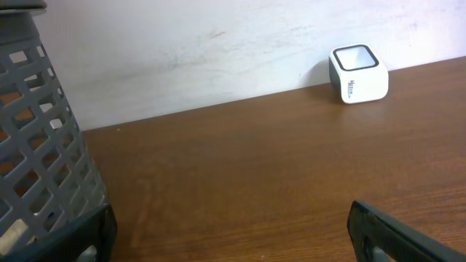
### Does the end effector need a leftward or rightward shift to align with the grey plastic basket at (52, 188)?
Left

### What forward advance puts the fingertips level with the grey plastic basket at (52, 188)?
About 111 millimetres

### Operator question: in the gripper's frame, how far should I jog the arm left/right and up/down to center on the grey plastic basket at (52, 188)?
178 millimetres to the left, then 80 millimetres down

